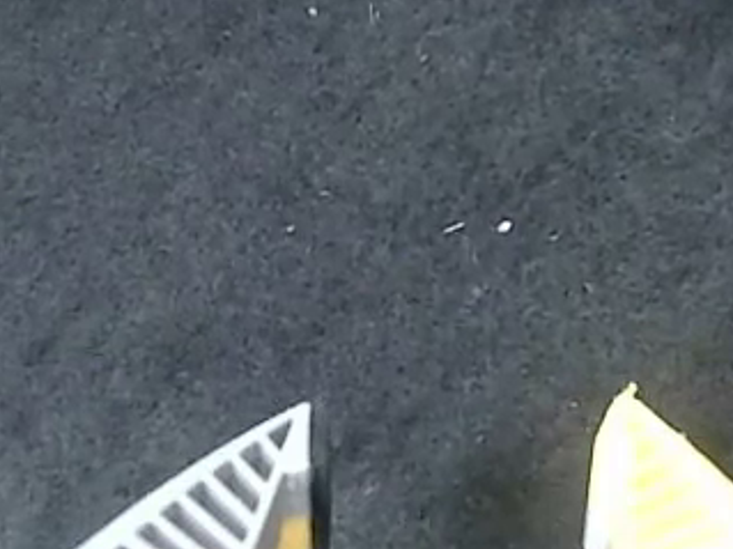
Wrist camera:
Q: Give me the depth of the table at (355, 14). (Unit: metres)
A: Looks like 0.172 m.
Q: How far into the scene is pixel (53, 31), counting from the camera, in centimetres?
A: Pixel (53, 31) sits about 18.2 cm away.
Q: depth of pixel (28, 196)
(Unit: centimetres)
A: It's 17.8 cm away.
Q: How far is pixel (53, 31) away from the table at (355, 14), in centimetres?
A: Around 5.3 cm, point to point.
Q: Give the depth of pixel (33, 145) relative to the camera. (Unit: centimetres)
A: Roughly 17.9 cm.
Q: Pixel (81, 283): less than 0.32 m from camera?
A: yes
